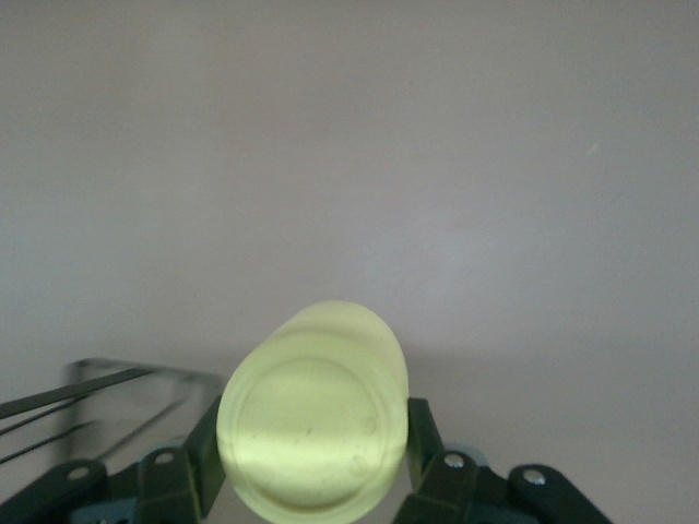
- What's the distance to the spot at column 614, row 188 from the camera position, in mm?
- Around 349 mm
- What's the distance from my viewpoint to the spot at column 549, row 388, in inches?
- Around 13.4 in
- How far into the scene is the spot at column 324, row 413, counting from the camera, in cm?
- Around 12.1 cm
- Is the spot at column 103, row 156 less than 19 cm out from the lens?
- No
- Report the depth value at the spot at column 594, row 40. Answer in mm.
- Around 361 mm
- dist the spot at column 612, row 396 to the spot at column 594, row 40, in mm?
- Around 300 mm
